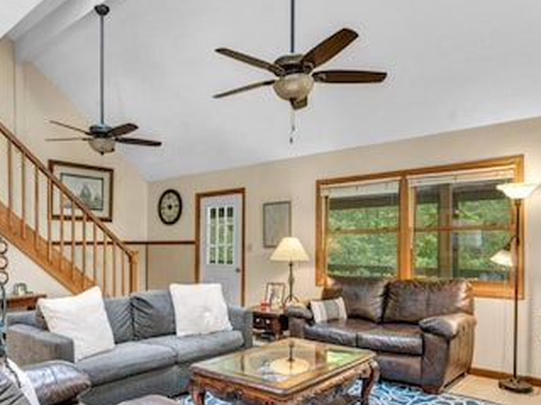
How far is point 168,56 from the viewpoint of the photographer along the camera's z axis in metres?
5.19

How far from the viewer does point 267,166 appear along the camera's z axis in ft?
20.5

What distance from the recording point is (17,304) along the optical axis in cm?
441

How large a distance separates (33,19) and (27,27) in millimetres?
287

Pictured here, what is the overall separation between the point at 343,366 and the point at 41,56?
5770 millimetres

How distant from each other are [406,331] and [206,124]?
11.4 feet

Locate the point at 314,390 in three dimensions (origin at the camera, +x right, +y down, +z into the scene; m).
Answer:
(0.25, 1.10, 2.60)

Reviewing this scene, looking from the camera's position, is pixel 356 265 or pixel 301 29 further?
pixel 356 265

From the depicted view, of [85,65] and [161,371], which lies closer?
[161,371]

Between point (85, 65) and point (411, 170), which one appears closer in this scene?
point (411, 170)

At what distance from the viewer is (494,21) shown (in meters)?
3.74

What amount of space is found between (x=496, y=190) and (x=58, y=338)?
13.2 feet

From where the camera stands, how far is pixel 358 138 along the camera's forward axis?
5334mm

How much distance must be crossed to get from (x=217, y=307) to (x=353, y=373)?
144 centimetres

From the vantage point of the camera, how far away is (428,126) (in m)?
4.88

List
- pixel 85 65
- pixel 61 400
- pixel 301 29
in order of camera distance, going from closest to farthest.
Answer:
pixel 61 400
pixel 301 29
pixel 85 65

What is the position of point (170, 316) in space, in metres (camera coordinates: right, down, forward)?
(-0.88, 1.00, 3.89)

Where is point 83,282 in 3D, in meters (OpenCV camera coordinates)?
(-2.21, 0.95, 5.18)

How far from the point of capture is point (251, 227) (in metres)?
6.33

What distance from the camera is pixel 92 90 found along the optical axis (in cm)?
636

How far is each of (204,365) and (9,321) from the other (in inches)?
64.6

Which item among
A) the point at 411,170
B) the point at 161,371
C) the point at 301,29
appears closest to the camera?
the point at 161,371

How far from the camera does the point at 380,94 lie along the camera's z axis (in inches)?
185
